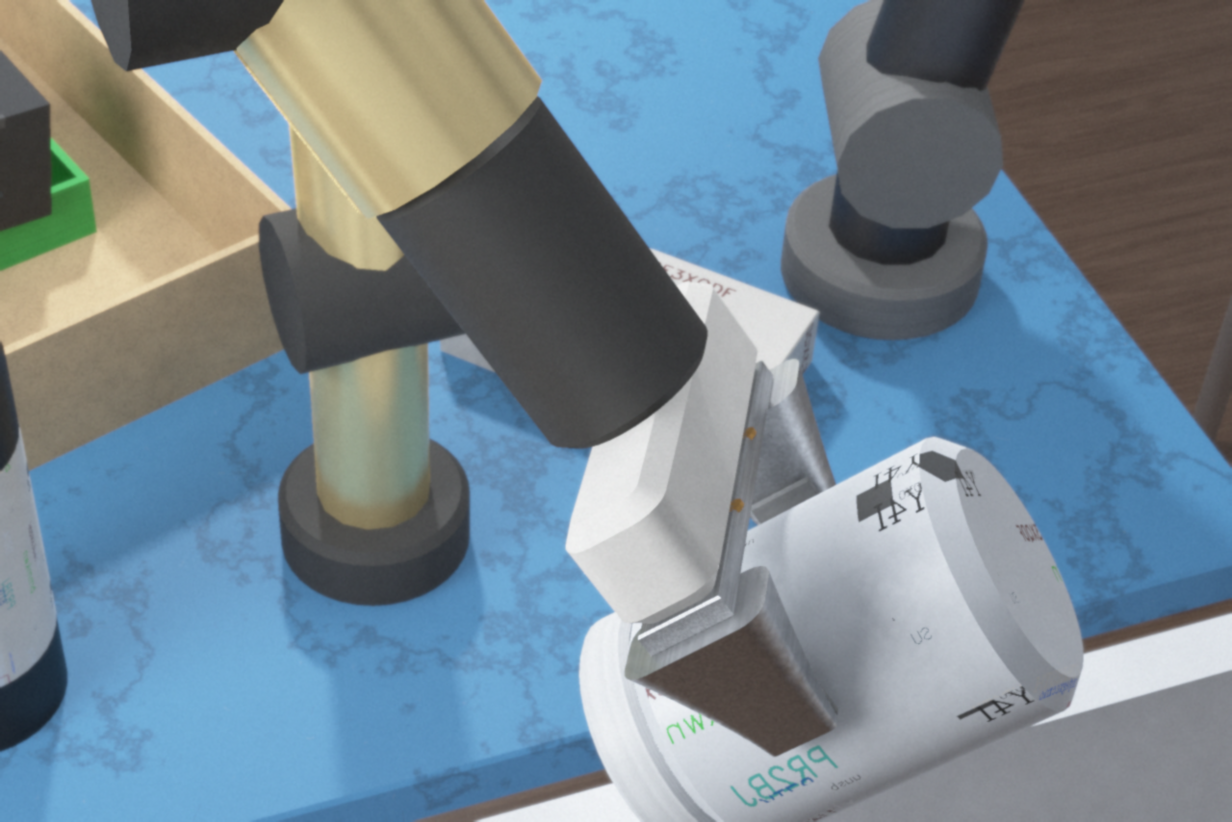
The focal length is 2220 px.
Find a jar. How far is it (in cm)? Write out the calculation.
Pixel: (882, 632)
Endpoints: (760, 525), (891, 788)
Size in pixels = √((891 − 760)² + (788 − 525)²) = 294 px
Physical size ≈ 7.0 cm
Distance = focal length × physical size / size in pixels = 2220 × 7.0 / 294 = 52.9 cm
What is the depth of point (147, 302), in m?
1.029
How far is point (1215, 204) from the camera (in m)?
2.523
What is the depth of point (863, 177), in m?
1.068
